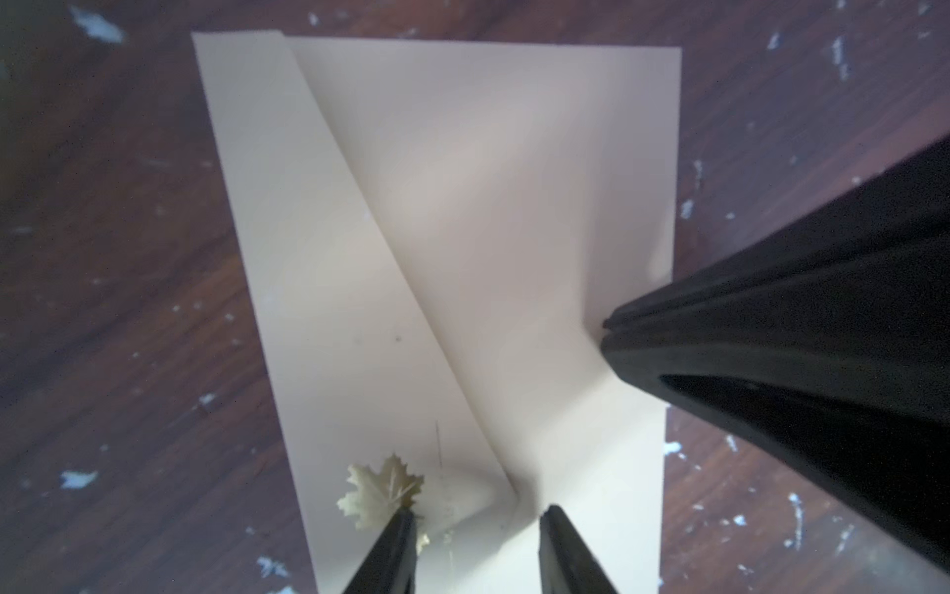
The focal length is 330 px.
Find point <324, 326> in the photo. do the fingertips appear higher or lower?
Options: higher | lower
lower
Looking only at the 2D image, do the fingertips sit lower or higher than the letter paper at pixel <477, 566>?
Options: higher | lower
higher
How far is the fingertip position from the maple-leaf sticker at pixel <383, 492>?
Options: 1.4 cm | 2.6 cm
2.6 cm
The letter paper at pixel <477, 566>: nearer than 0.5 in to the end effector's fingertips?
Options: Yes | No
No
